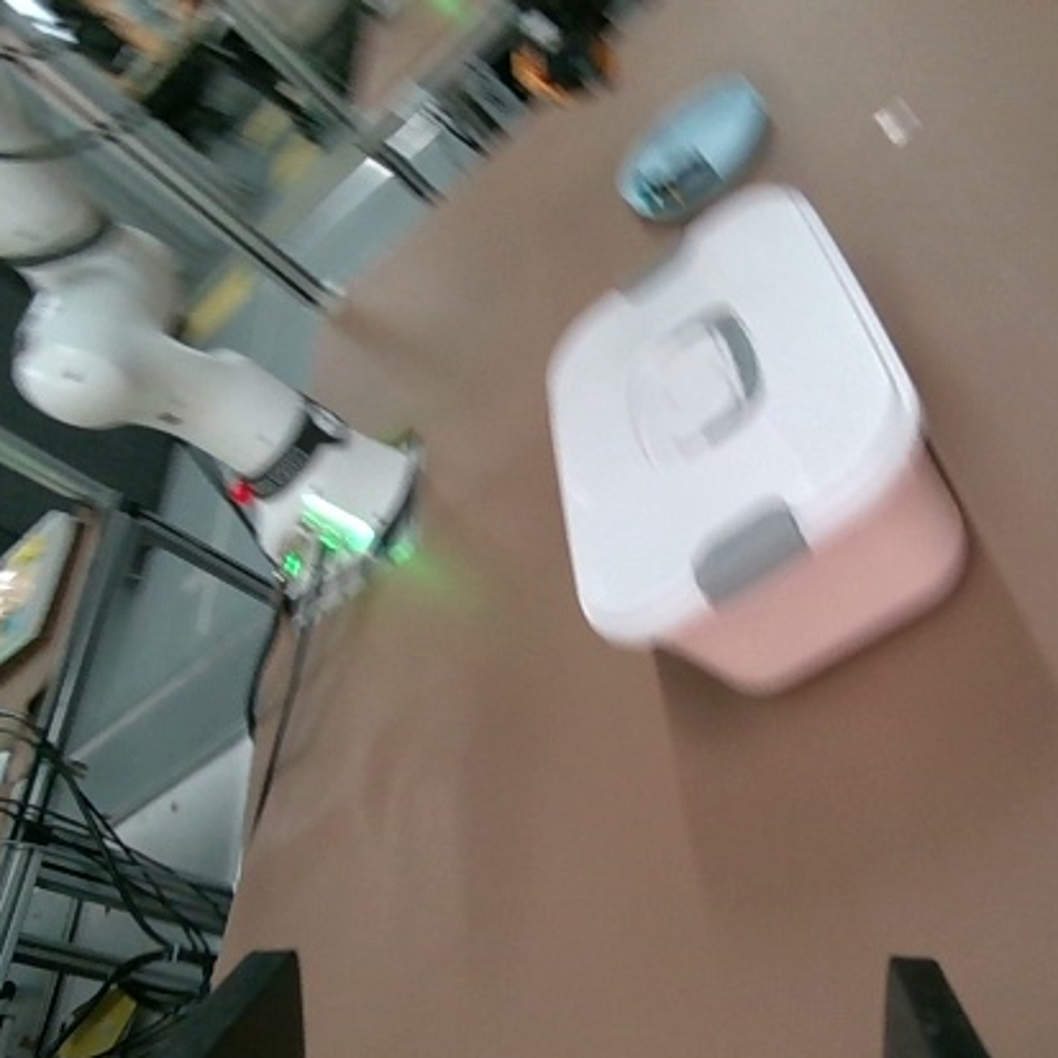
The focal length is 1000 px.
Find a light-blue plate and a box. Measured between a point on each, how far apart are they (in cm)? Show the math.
Light-blue plate: pixel (690, 142), depth ≈ 109.9 cm
Box: pixel (741, 436), depth ≈ 59.6 cm
Gap across the image ≈ 42.3 cm
Depth gap = 109.9 - 59.6 = 50.3 cm
Distance = sqrt(gap across the image^2 + depth gap^2) = sqrt(42.3^2 + 50.3^2) = 65.7 cm
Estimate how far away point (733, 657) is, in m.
0.636
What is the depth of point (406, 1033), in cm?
74.9
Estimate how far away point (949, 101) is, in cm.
88.6
